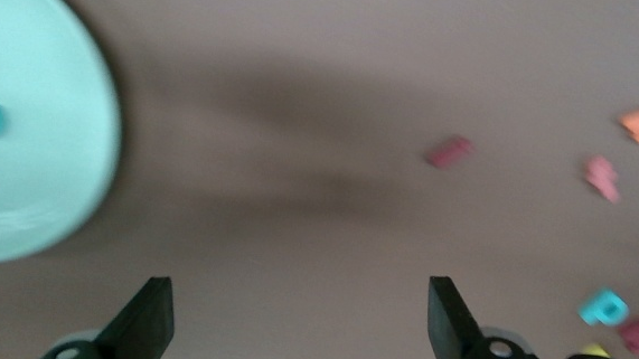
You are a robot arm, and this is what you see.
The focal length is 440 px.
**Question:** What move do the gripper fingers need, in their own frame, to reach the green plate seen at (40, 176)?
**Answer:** left: 0.179m, up: 0.017m and forward: 0.119m

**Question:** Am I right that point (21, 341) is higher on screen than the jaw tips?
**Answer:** no

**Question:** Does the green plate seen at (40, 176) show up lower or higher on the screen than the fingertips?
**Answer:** higher

